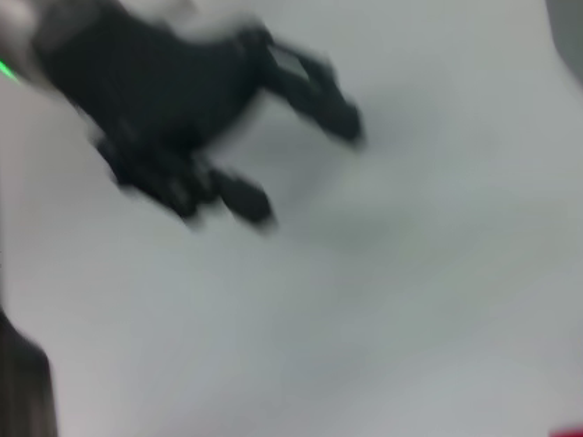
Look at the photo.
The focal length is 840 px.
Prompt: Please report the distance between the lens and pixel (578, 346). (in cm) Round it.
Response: 35 centimeters.

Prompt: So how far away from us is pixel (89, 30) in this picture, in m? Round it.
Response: 0.38 meters.

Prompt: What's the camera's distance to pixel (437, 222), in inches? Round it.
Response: 17 inches.

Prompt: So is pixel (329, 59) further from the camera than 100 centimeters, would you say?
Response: No.

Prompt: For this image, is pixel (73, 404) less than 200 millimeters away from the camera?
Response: No.

